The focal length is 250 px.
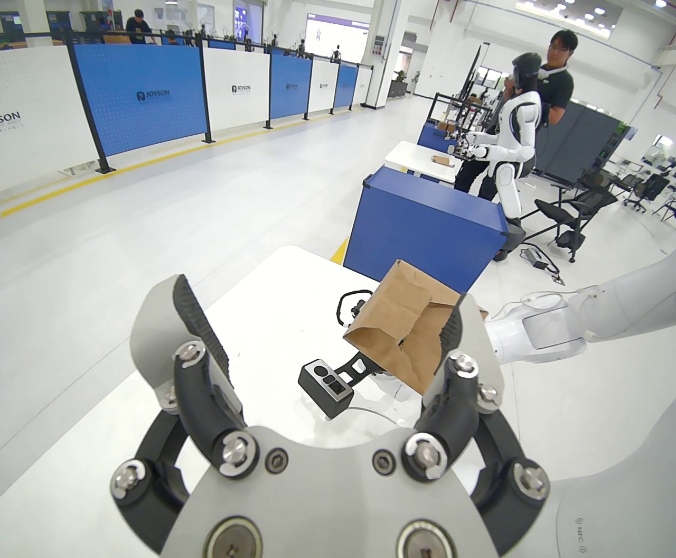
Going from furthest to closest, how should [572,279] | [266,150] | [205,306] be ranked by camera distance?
[266,150] > [572,279] > [205,306]

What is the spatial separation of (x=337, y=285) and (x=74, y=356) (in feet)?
4.385

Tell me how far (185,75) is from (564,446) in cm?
450.8

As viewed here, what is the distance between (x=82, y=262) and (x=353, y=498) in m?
2.188

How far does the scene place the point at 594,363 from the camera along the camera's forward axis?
5.376ft

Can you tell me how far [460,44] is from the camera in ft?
17.040

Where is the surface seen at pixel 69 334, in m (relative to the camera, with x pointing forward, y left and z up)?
(1.200, 1.315, -0.246)

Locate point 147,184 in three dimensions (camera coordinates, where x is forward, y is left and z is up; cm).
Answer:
(234.6, 174.7, 97.4)

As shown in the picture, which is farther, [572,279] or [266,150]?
[266,150]

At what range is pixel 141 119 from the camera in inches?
97.63

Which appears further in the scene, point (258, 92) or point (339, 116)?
point (339, 116)

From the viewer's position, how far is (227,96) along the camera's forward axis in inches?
130.18

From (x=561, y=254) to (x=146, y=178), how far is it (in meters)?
4.511

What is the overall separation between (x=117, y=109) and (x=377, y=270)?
293.0 centimetres

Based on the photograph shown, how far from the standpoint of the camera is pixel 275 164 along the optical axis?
3195 millimetres

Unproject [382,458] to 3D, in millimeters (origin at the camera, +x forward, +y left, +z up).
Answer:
(61, -13, -42)

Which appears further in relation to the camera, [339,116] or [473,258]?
[339,116]

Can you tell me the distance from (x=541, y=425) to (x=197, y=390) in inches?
71.16

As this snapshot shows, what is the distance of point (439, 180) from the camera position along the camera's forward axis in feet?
6.430

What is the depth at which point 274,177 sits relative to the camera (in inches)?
113.53

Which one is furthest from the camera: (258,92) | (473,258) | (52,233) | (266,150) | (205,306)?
(258,92)

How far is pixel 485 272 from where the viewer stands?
7.294 feet

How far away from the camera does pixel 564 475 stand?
3.551 feet
